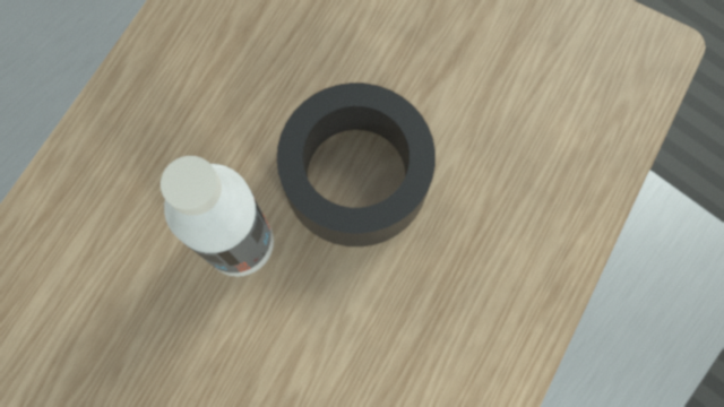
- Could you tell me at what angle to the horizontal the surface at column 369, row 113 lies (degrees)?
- ~89°.
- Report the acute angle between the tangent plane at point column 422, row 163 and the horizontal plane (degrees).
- ~0°.
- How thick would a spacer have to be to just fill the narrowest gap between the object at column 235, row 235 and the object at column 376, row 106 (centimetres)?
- ~2 cm.
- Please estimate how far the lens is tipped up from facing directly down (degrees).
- ~15°.
